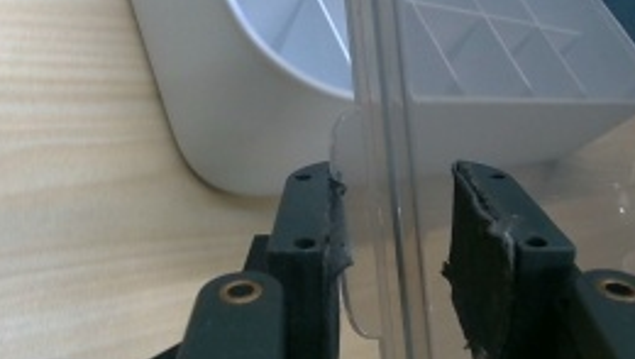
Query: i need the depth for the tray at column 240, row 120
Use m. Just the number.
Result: 0.186
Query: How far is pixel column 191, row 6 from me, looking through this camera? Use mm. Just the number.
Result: 184
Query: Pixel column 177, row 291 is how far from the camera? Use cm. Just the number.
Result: 18.9
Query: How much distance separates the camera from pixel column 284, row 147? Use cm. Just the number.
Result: 19.5
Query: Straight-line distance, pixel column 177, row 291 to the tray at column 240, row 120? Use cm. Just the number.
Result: 6.4
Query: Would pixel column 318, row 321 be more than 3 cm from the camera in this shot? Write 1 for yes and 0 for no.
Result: 1
